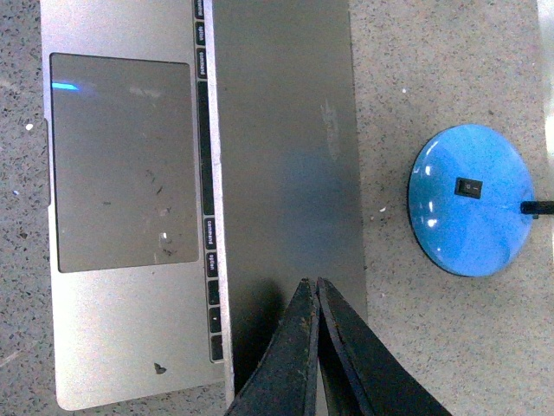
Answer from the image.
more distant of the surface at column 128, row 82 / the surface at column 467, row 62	the surface at column 467, row 62
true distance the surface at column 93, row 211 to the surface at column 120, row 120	6.2 cm
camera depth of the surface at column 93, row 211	21.8 cm
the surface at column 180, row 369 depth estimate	23.0 cm
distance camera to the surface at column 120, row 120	22.6 cm
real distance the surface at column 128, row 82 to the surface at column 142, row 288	13.6 cm
